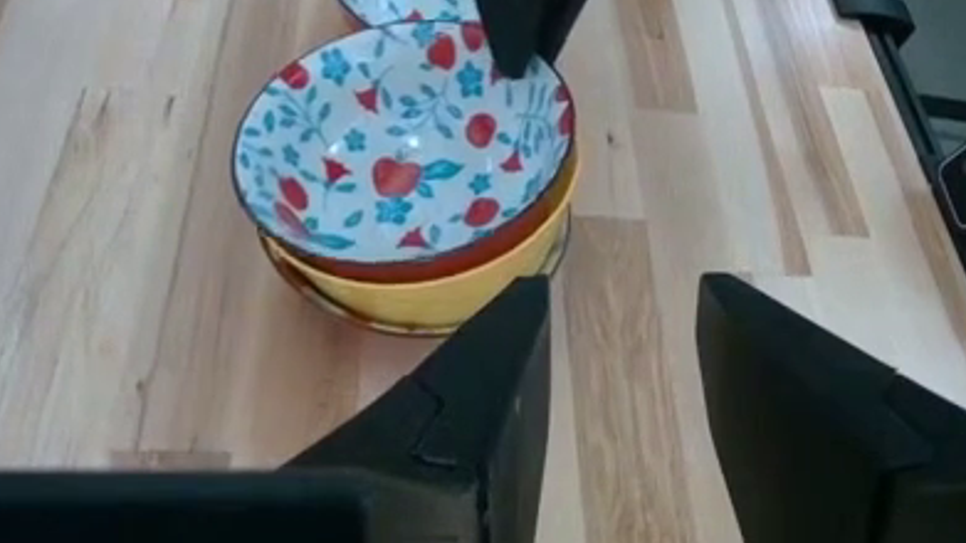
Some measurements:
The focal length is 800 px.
Sideways adjustment for the yellow bowl at (411,280) (mm)? -> 55 mm to the left
How far away from the viewer does the yellow bowl at (411,280) sit (mm)? -> around 244 mm
